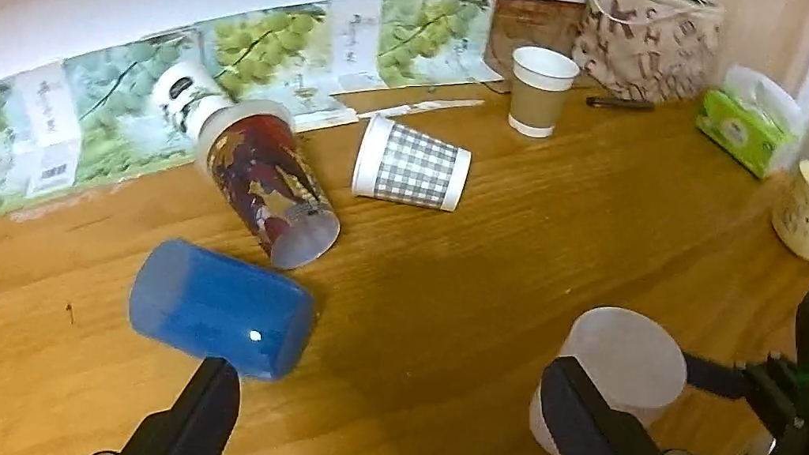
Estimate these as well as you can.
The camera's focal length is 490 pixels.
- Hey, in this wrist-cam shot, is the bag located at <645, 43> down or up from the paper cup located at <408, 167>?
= up
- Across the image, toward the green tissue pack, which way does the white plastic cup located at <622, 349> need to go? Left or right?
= right
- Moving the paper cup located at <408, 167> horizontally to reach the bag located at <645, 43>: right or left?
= right
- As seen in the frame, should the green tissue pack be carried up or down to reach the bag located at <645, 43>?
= up
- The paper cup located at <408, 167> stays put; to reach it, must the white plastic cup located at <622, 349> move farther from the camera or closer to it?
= farther
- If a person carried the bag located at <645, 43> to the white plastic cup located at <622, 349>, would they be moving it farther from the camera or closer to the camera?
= closer
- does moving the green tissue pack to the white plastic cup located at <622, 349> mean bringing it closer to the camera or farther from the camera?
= closer
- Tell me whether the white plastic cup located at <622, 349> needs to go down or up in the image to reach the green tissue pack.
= up
